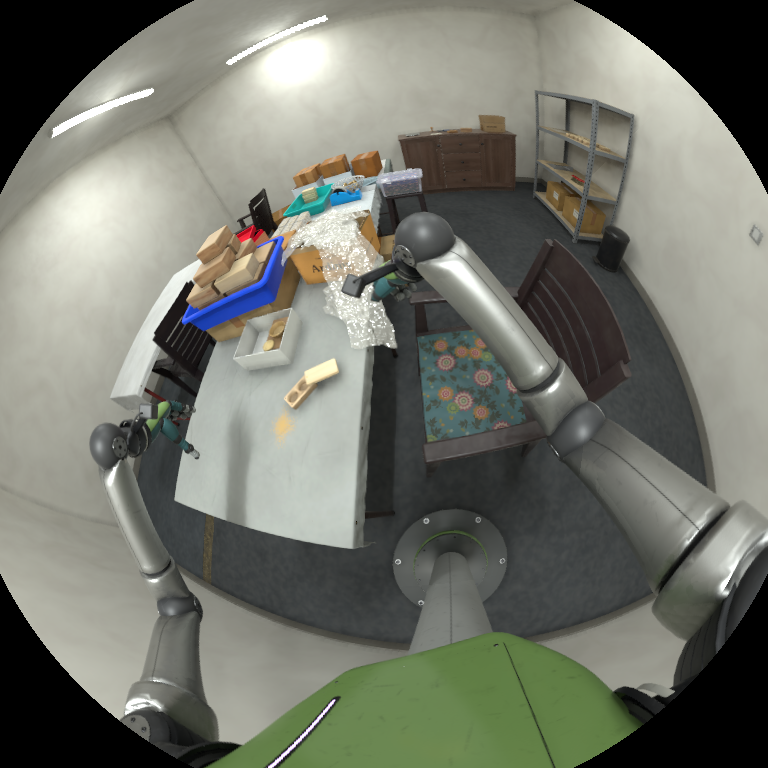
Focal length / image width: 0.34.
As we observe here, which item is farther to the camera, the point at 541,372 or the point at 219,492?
the point at 219,492

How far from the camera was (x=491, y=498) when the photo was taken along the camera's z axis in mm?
1097

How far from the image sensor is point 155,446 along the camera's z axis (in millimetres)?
1808

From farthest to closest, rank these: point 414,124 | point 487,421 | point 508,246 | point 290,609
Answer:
1. point 414,124
2. point 508,246
3. point 290,609
4. point 487,421

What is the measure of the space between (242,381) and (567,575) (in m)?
1.691

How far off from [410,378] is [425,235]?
1.270 metres

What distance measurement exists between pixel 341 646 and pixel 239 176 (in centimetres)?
507.8

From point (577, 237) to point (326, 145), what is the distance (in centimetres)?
318.9

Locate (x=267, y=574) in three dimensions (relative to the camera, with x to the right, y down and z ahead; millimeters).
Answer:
(-686, 1122, 1122)

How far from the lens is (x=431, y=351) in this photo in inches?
40.77

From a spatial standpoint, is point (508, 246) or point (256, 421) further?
point (508, 246)

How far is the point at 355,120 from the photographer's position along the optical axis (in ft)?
6.558

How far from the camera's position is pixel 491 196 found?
238.5 centimetres

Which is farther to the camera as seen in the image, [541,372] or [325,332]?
[325,332]

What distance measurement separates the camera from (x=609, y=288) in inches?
56.98

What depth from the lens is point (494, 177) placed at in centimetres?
227.8

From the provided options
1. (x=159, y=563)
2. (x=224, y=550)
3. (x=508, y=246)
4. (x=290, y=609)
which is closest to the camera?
(x=159, y=563)

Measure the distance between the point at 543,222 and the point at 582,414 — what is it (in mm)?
2823

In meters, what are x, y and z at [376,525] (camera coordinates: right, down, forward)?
(-0.038, 0.711, 1.165)

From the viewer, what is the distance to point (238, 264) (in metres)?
0.665

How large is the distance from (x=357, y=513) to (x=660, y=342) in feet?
7.651

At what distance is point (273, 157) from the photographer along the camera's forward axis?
2.364 metres

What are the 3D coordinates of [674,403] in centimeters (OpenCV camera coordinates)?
(196.5, 13.2, 93.5)
